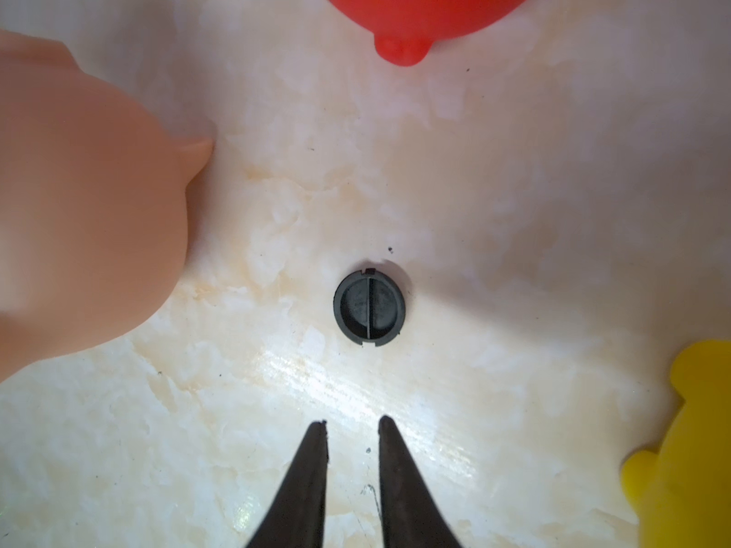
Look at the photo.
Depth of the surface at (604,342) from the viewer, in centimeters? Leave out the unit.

13.7

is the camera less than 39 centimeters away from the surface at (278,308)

Yep

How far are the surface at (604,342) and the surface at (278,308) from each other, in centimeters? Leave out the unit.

15.5

